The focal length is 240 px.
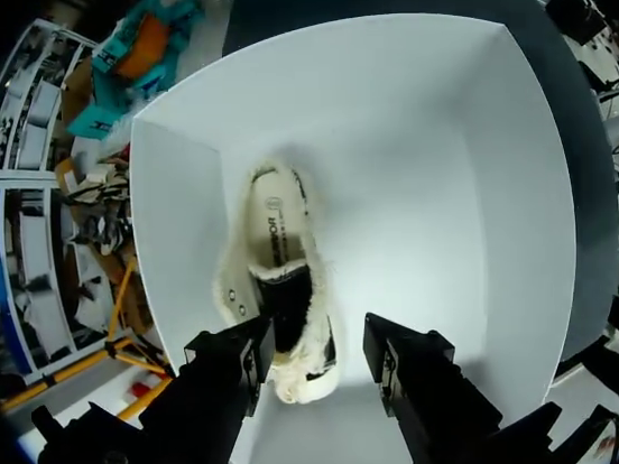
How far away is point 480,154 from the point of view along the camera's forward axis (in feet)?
0.630

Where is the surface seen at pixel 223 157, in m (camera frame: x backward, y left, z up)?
(-0.271, 0.107, 0.092)

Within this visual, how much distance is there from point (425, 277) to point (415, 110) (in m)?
0.186

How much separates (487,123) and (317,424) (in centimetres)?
38.5

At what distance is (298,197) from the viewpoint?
207mm

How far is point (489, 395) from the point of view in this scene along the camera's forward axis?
0.176 m

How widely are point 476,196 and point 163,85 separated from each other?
1583 millimetres

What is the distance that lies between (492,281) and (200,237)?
0.318 meters

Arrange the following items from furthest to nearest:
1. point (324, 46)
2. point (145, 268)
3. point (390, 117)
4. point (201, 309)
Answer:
point (390, 117)
point (201, 309)
point (145, 268)
point (324, 46)

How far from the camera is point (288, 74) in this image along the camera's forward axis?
6.10 inches

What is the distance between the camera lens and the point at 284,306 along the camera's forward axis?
0.196m

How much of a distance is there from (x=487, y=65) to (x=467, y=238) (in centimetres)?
18.0

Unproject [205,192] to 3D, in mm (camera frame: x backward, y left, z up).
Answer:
(-238, 113, 43)

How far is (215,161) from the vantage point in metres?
0.261

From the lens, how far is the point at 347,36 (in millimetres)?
116

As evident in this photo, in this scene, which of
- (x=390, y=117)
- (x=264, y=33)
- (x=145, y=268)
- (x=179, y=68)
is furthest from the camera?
(x=179, y=68)

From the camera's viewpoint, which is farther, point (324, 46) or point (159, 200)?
point (159, 200)

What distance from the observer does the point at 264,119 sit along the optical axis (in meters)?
0.223

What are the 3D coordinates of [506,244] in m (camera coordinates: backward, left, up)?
(-0.172, -0.191, -0.012)

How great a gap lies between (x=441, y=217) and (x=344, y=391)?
0.809ft

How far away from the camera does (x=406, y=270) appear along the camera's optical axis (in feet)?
0.772

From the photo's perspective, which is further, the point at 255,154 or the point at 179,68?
the point at 179,68

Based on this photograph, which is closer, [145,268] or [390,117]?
[145,268]
